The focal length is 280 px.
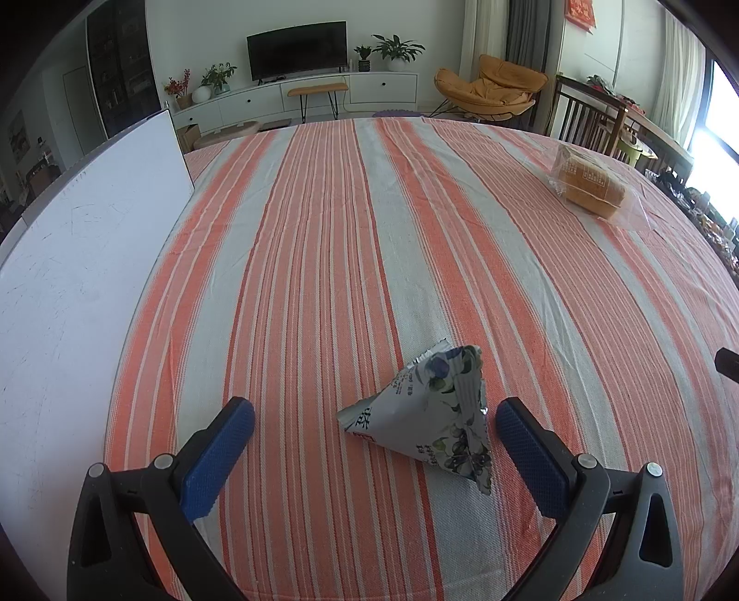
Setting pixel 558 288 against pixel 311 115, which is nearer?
pixel 558 288

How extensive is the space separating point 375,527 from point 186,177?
0.313 meters

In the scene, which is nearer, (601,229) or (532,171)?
(601,229)

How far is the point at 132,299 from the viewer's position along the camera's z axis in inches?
5.51

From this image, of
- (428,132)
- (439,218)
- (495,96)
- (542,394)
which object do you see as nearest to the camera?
(542,394)

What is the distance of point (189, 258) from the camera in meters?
0.170

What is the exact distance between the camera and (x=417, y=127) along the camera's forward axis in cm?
32.2

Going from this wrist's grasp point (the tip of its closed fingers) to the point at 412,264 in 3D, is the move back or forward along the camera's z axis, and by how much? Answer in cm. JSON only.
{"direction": "forward", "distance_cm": 3.0}

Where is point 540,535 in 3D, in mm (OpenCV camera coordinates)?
(68, 89, 75)

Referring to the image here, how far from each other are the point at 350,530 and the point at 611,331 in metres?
0.180

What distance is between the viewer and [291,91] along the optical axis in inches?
67.74

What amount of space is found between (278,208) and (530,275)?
18.6 centimetres

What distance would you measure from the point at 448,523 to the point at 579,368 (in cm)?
10.2

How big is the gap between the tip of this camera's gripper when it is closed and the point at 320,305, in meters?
0.050

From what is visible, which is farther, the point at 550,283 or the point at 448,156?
the point at 448,156

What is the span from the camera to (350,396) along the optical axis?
0.116 meters

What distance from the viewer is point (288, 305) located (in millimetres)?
144

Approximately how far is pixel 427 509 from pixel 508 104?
1.963 m

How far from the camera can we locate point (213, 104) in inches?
67.24

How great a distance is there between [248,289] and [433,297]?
0.338ft

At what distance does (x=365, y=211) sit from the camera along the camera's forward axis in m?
0.194

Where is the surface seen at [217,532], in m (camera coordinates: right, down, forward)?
(-0.063, 0.087, 0.077)

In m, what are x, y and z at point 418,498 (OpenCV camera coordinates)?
(0.017, 0.068, 0.090)

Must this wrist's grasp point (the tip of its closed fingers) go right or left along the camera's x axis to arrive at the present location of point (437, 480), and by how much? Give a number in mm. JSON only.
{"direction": "right", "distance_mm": 25}

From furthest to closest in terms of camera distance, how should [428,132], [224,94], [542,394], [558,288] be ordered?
1. [224,94]
2. [428,132]
3. [558,288]
4. [542,394]

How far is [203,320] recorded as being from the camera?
0.139m

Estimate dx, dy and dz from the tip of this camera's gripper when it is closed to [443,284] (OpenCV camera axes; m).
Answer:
(0.039, -0.053, 0.021)
